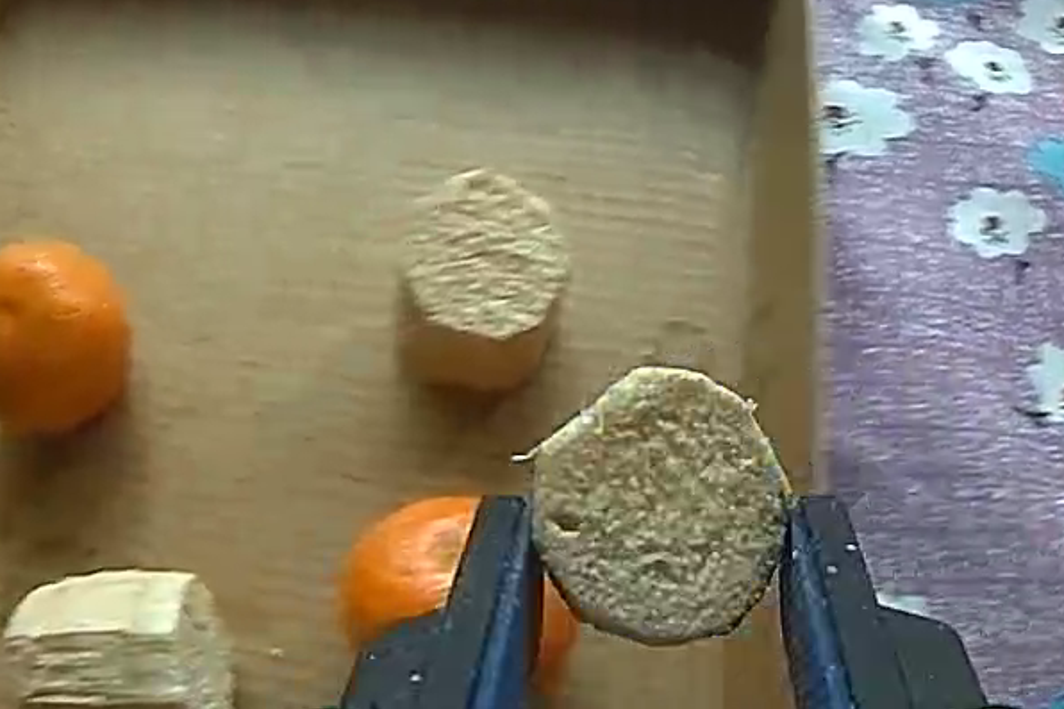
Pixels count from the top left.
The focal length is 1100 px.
If the orange at (x=36, y=315) were picked up and set down at the pale round chunk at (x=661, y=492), it would have traveled across the image to the right.
As the camera sees it, getting the cardboard tray at (x=195, y=40) to the pale round chunk at (x=661, y=492) takes a move of 4.4 in to the right, 2.9 in down and 5.1 in back.
The vertical direction in the picture that takes the cardboard tray at (x=195, y=40) to the orange at (x=36, y=315) is down.
Pushing the pale round chunk to the orange at (x=36, y=315) moves it, in depth from the camera, farther
